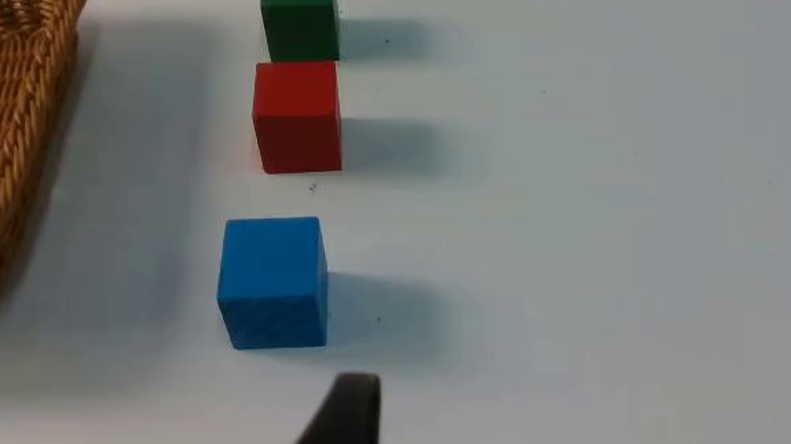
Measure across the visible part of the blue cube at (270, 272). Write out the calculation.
Real span ≈ 6.9 cm
Edge pixels: (269, 219), (273, 348)
Span in pixels = sqrt((273 - 269)^2 + (348 - 219)^2) = 129 px
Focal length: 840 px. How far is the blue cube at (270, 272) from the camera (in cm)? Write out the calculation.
Depth = focal length * real span / span in pixels = 840 * 6.9 / 129 = 44.9 cm
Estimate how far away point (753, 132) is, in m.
0.556
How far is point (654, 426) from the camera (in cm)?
41.8
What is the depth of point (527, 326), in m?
0.458
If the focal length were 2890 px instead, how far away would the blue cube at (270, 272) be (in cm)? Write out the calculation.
Depth = focal length * real span / span in pixels = 2890 * 6.9 / 129 = 154.6 cm
